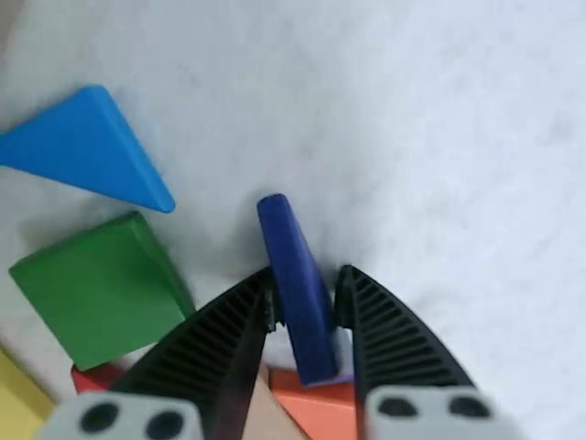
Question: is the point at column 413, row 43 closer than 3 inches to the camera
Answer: No.

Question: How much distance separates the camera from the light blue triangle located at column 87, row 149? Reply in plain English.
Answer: Roughly 3.9 inches.

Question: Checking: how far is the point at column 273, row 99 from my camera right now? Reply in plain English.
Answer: About 4.1 inches from the camera.

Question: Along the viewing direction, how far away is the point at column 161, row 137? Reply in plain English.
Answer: I'd say 4.2 inches.

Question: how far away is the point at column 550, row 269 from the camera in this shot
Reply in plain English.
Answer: Depth: 4.9 inches.

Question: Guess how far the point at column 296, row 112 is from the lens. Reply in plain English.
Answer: The point at column 296, row 112 sits about 4.2 inches away.

